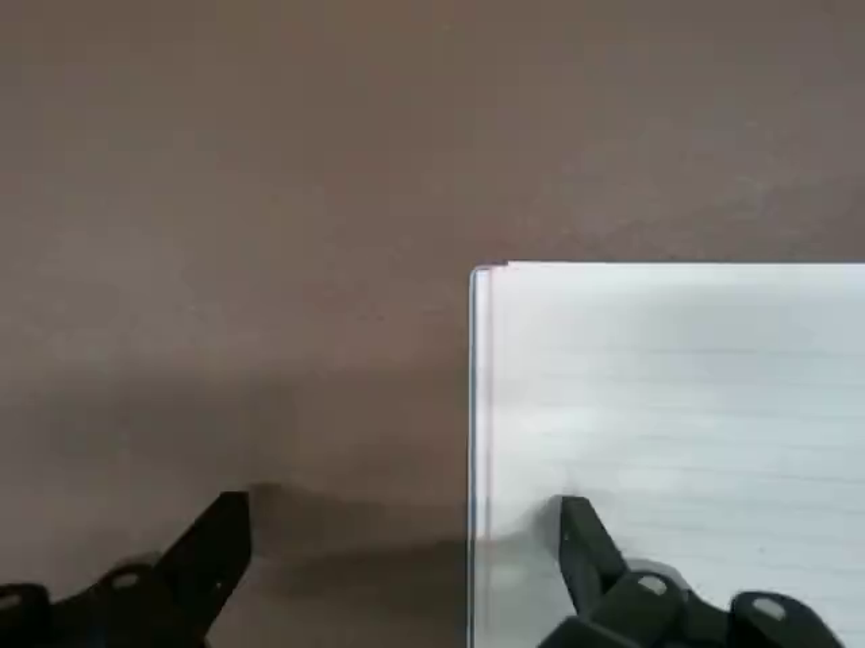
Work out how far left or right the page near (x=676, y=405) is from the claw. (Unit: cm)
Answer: Around 7.6 centimetres to the right.
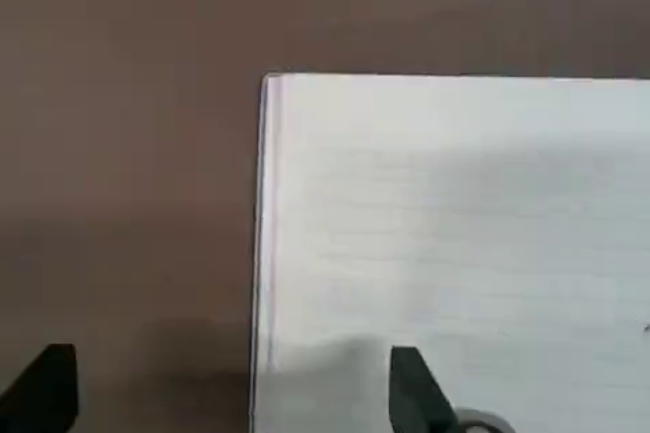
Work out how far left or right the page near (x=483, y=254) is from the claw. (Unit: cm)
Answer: Around 7.7 centimetres to the right.
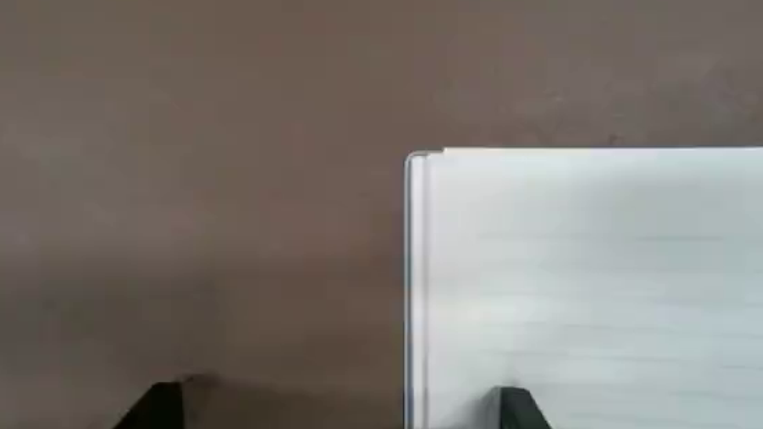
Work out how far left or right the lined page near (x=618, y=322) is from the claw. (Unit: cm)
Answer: Around 7.6 centimetres to the right.
